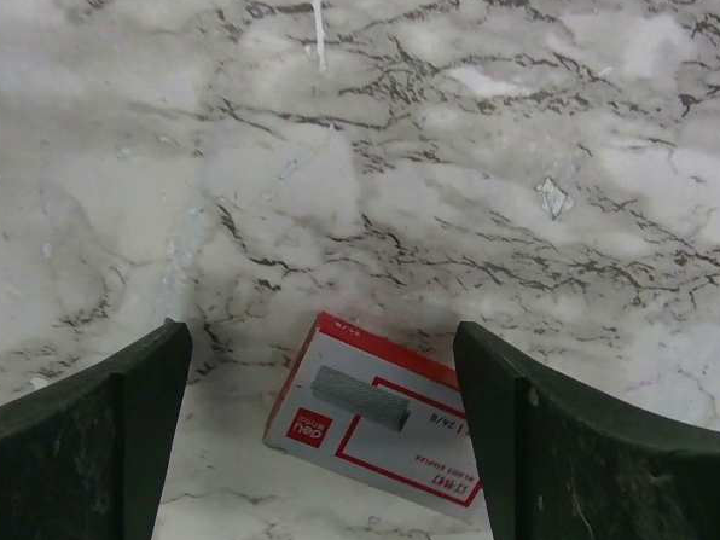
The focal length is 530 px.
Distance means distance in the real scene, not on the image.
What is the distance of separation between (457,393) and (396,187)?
0.204 feet

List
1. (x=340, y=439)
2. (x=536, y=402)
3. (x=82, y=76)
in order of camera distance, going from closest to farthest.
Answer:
1. (x=536, y=402)
2. (x=82, y=76)
3. (x=340, y=439)

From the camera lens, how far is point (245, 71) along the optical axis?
136 millimetres

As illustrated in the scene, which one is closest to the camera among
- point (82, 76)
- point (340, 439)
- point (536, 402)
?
point (536, 402)

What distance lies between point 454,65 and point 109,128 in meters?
0.09

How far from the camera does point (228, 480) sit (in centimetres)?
16.6

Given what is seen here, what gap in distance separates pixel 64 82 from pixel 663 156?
163mm

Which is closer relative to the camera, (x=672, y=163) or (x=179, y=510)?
(x=672, y=163)

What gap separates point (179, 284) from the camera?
149 mm

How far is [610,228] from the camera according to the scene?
0.494 ft

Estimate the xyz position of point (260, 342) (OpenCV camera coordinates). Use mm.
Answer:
(-30, 21, 155)

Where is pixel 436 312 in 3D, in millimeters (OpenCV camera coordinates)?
(22, 12, 155)

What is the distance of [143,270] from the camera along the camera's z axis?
0.15m

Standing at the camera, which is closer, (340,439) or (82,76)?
(82,76)

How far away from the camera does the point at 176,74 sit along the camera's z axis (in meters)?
0.14

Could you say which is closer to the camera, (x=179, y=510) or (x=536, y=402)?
(x=536, y=402)

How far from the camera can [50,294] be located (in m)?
0.15

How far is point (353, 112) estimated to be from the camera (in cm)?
14.0

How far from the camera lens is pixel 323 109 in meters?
0.14

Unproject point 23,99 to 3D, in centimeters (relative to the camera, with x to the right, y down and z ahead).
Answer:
(-8.9, -4.5, 13.5)

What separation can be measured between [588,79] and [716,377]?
10.0 centimetres

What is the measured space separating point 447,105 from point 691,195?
0.07m
